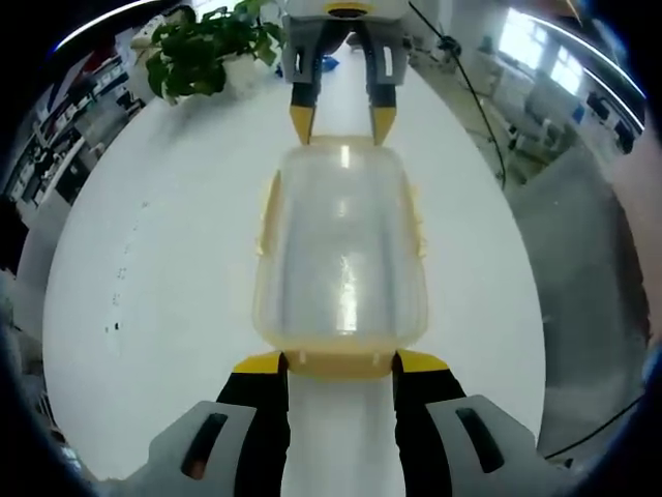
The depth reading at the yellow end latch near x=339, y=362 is 4.3 inches.
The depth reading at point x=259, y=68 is 15.2 inches.
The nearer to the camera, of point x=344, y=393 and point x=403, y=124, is point x=344, y=393.
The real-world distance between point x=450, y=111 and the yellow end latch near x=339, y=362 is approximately 21.4 inches.
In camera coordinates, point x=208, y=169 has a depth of 11.4 inches.
